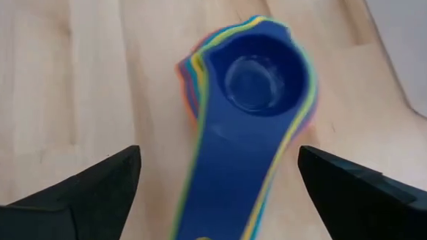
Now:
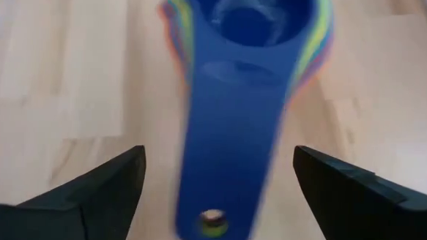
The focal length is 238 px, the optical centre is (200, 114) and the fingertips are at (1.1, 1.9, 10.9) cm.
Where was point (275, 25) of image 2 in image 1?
[275, 87]
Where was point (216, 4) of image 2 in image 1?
[229, 69]
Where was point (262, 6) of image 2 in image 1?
[266, 70]
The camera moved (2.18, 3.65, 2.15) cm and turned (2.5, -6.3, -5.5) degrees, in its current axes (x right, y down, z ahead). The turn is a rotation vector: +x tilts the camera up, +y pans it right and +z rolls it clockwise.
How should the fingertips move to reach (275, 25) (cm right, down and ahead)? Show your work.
Match in image 1: (275, 87)
Lens distortion: small
Corrected for the turn = (275, 87) rotated by (-2.5, 6.3, 5.5) degrees = (306, 105)
Shift in y = 105 - 25 = 80 px
Pixels from centre = 105 - 114 = -9 px
Depth = (focal length * move down - pixels from centre * move ahead) / shift = (238 * 3.65 - (-9) * 2.15) / 80 = (868.7 - (-19.35)) / 80 = 888.05 / 80 = 11.1 cm
Right of the camera = (x - centre x) * depth / focal length = (275 - 200) * 11.1 / 238 = 3.5 cm
Down from the camera = (y - centre y) * depth / focal length = (25 - 114) * 11.1 / 238 = -4.2 cm
Offset = (right, down, depth) - fingertips = (3.5, -4.2, 11.1) - (1.1, 1.9, 10.9) = (2.4, -6.1, 0.2) cm
If I closed now, would that point be between the fingertips? no
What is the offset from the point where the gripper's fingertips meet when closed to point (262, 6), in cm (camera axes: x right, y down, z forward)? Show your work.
Match in image 1: (266, 70)
Lens distortion: small
Corrected for the turn = (266, 70) rotated by (-2.5, 6.3, 5.5) degrees = (298, 87)
Shift in y = 87 - 6 = 81 px
Pixels from centre = 87 - 114 = -27 px
Depth = (focal length * move down - pixels from centre * move ahead) / shift = (238 * 3.65 - (-27) * 2.15) / 81 = (868.7 - (-58.05)) / 81 = 926.75 / 81 = 11.4 cm
Right of the camera = (x - centre x) * depth / focal length = (262 - 200) * 11.4 / 238 = 3.0 cm
Down from the camera = (y - centre y) * depth / focal length = (6 - 114) * 11.4 / 238 = -5.2 cm
Offset = (right, down, depth) - fingertips = (3.0, -5.2, 11.4) - (1.1, 1.9, 10.9) = (1.9, -7.1, 0.5) cm
If I closed now, would that point be between the fingertips? no
